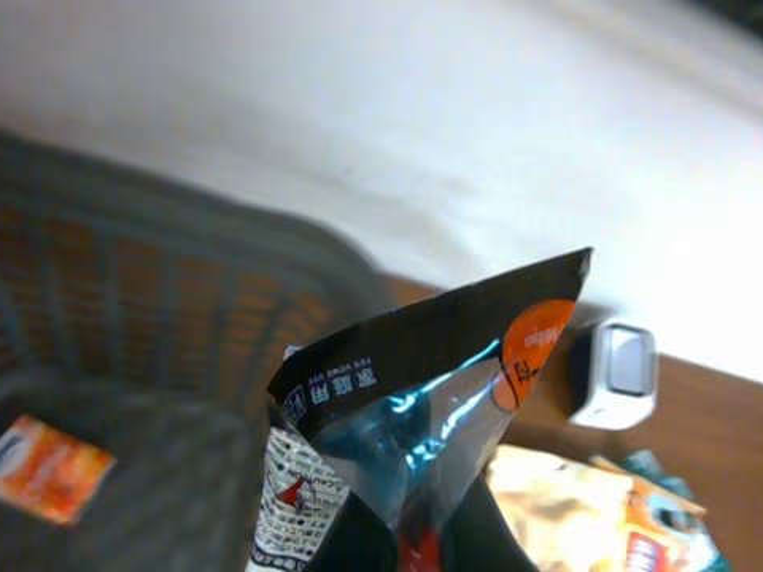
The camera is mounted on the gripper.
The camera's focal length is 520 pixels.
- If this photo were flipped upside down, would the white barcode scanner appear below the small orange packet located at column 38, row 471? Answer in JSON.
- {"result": "yes"}
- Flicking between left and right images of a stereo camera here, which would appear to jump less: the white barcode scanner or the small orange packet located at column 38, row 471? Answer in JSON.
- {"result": "the white barcode scanner"}
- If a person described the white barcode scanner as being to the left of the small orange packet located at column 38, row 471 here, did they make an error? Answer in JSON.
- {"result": "yes"}
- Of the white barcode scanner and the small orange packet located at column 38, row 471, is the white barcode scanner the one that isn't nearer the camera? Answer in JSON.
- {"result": "yes"}
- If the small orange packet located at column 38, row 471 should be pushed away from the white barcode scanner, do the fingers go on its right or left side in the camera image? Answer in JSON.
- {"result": "right"}
